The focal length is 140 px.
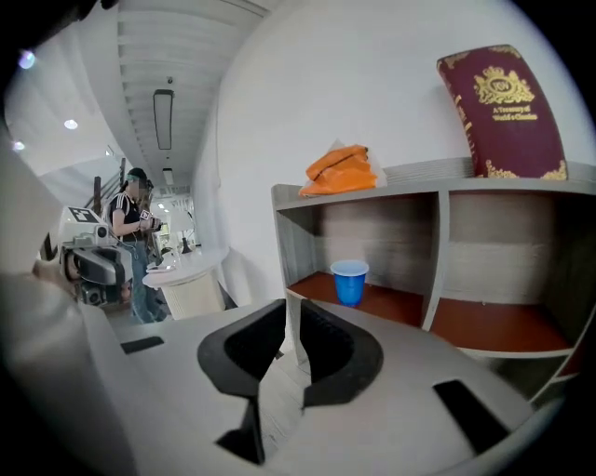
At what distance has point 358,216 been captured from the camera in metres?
0.318

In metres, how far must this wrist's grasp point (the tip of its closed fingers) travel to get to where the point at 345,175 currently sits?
0.215

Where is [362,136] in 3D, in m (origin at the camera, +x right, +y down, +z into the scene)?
(0.150, -0.227, 0.266)

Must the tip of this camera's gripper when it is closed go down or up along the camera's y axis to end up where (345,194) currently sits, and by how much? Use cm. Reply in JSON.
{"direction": "up", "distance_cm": 11.2}

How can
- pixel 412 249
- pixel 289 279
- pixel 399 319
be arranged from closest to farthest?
1. pixel 399 319
2. pixel 412 249
3. pixel 289 279

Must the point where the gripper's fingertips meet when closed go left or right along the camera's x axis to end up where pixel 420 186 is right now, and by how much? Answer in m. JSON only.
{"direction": "right", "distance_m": 0.147}

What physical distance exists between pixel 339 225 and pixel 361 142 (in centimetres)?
21.1

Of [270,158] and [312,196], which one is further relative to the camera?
[270,158]

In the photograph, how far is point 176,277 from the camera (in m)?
0.513

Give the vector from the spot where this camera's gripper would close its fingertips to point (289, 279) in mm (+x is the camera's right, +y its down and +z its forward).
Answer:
(-15, 66, 257)

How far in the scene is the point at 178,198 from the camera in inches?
168.76

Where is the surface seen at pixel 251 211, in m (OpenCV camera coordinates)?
(-0.242, -0.125, 0.724)

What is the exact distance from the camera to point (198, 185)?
2.222 metres

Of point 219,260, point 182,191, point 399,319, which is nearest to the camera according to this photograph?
point 399,319

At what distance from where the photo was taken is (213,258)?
80.8cm

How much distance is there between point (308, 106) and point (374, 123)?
233mm

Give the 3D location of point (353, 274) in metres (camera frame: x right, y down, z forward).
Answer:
(0.101, 0.072, 0.237)

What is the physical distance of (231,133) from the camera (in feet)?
2.666

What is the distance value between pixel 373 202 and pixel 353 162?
4.79 inches

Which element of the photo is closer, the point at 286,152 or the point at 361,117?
the point at 361,117

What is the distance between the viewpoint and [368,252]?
31.4 cm

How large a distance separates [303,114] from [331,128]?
136 millimetres

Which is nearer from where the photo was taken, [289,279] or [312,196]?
[312,196]

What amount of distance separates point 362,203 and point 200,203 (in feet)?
9.222

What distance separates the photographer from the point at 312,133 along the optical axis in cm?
36.2

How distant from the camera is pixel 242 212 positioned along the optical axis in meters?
0.819

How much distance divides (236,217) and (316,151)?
0.743 m
